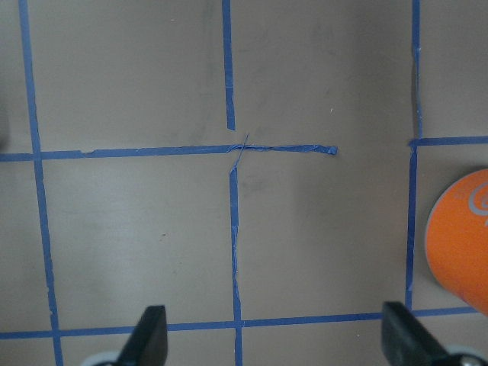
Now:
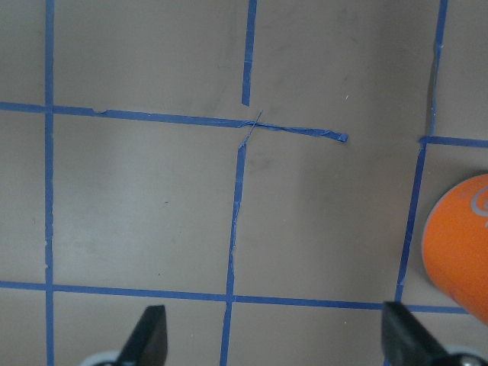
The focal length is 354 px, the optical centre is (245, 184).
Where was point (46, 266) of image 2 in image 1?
[51, 312]
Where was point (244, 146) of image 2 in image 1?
[235, 169]
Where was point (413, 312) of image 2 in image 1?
[424, 315]
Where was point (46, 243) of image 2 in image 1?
[48, 289]
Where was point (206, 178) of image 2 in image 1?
[200, 206]
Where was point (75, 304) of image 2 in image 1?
[83, 347]
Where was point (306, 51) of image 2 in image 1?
[285, 70]
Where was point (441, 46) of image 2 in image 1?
[418, 49]
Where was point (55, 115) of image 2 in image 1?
[43, 161]
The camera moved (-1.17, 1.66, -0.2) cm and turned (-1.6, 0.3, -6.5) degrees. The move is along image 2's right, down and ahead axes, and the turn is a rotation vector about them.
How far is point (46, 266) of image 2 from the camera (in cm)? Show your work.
Match in image 1: (51, 312)
Lens distortion: small
Corrected for the turn = (51, 312) rotated by (1.6, -0.3, 6.5) degrees = (38, 279)
Shift in y = 279 - 266 = 13 px
Pixels from centre = 279 - 184 = 95 px
Depth = (focal length · move down - pixels from centre · move ahead) / shift = (354 · 1.66 - 95 · (-0.2)) / 13 = (587.64 - (-19)) / 13 = 606.64 / 13 = 46.7 cm
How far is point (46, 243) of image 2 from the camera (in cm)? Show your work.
Match in image 1: (48, 289)
Lens distortion: small
Corrected for the turn = (48, 289) rotated by (1.6, -0.3, 6.5) degrees = (37, 256)
Shift in y = 256 - 243 = 13 px
Pixels from centre = 256 - 184 = 72 px
Depth = (focal length · move down - pixels from centre · move ahead) / shift = (354 · 1.66 - 72 · (-0.2)) / 13 = (587.64 - (-14.4)) / 13 = 602.04 / 13 = 46.3 cm
